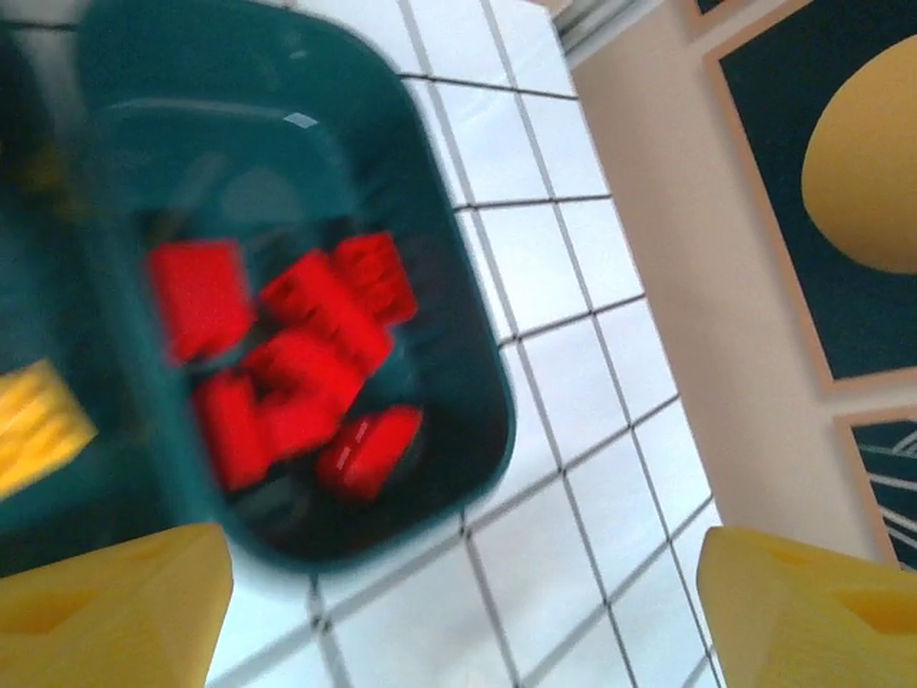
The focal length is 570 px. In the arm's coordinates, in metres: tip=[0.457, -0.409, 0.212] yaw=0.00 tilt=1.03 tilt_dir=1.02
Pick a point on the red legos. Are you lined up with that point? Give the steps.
Red legos: at (301, 344)
Where the gripper would land, going straight down: (154, 555)
Error right in the image ≈ 0.038 m
Error up in the image ≈ 0.091 m
Image right, in the arm's axes = (cos(yaw), sin(yaw)) = (cos(0.00), sin(0.00)) = (1.000, 0.000)
Image up, in the arm's axes = (-sin(yaw), cos(yaw)) = (0.000, 1.000)
Move = error right × image right + error up × image up = 0.038 × (1.000, 0.000) + 0.091 × (0.000, 1.000) = (0.038, 0.091) m
Target = tip + move = (0.457, -0.409) + (0.038, 0.091) = (0.495, -0.318) m
Length of the move = √(0.038² + 0.091²) = 0.099 m
Lined up (within 0.02 m)? 0.099 ≥ 0.02, so no
